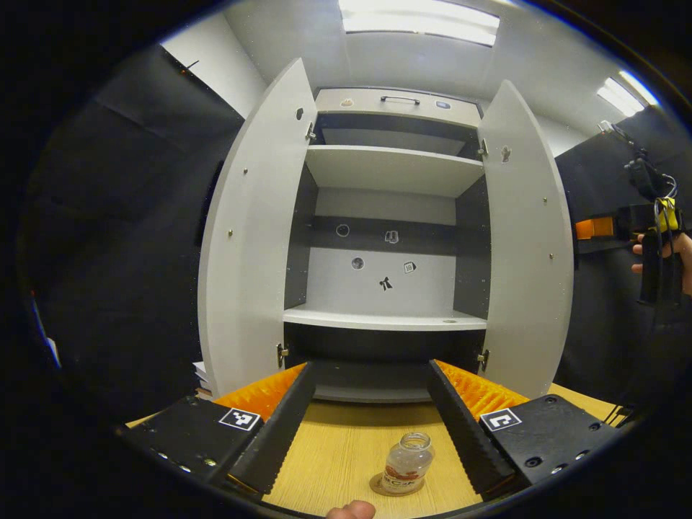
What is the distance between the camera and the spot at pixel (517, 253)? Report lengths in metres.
About 0.329 metres.
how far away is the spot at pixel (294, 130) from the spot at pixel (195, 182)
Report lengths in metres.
About 0.640 metres.
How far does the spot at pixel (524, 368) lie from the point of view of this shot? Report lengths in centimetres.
About 25.1 centimetres.
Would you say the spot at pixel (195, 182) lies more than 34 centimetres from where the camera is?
Yes.
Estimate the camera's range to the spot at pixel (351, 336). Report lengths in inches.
About 25.5 inches.
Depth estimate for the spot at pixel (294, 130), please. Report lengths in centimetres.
About 38.9 centimetres.
